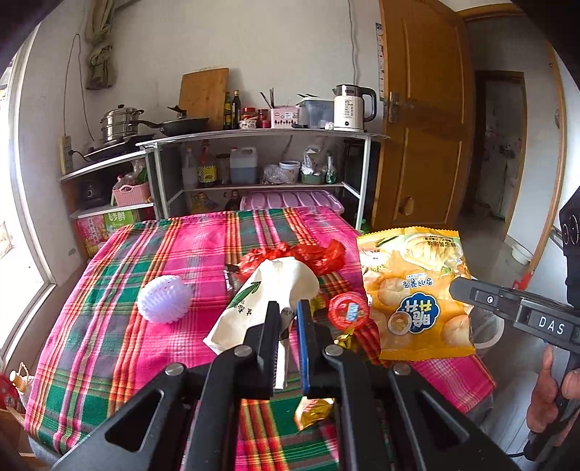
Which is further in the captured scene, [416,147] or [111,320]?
[416,147]

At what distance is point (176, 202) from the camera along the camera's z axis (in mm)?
1143

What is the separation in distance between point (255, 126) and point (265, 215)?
0.819m

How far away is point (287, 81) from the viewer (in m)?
1.085

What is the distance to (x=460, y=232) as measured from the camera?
5.502ft

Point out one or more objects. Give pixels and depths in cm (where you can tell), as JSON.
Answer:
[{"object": "plaid tablecloth", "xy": [120, 283], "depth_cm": 29.8}, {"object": "cream paper bag", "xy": [266, 298]}]

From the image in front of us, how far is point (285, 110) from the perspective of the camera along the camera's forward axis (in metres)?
0.969

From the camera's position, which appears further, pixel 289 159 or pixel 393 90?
pixel 289 159

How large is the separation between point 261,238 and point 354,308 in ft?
0.822

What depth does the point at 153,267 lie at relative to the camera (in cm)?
34.1

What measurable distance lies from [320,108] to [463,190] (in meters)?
1.150

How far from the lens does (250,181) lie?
1.244 metres

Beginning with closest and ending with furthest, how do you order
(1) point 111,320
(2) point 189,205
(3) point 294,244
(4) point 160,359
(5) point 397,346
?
1. (5) point 397,346
2. (4) point 160,359
3. (1) point 111,320
4. (3) point 294,244
5. (2) point 189,205

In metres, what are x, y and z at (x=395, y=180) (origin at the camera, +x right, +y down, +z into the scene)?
(0.609, -0.383, 1.102)

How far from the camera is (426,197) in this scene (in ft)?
3.869

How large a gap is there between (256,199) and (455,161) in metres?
1.322

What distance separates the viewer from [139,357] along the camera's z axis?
0.626ft

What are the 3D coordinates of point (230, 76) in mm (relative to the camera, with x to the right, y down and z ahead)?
(-344, -1056, 1027)
